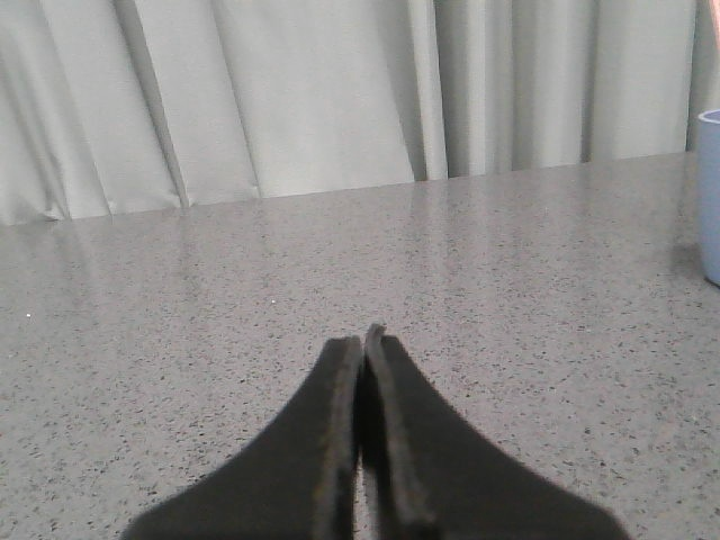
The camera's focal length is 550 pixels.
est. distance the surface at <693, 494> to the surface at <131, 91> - 63 cm.
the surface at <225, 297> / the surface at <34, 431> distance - 16 cm.
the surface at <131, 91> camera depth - 63 cm.
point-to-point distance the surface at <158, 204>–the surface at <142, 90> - 13 cm.
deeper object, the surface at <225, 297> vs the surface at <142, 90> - The surface at <142, 90>.
